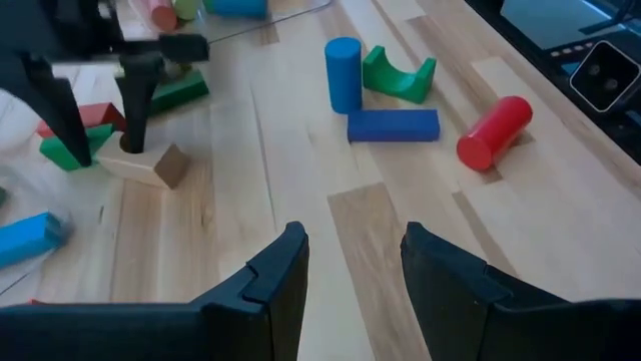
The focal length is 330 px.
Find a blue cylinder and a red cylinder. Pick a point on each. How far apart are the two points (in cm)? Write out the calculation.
Blue cylinder: at (342, 49), depth ≈ 25.7 cm
Red cylinder: at (484, 144), depth ≈ 23.2 cm
Gap in the image plane ≈ 12.8 cm
Depth gap = 25.7 - 23.2 = 2.5 cm
Total distance = √(gap in the image plane² + depth gap²) = √(12.8² + 2.5²) = 13.0 cm
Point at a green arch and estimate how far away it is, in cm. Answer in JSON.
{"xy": [406, 85], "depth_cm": 29.8}
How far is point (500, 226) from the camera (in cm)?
22.3
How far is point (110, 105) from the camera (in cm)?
30.0
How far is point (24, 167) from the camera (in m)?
0.301
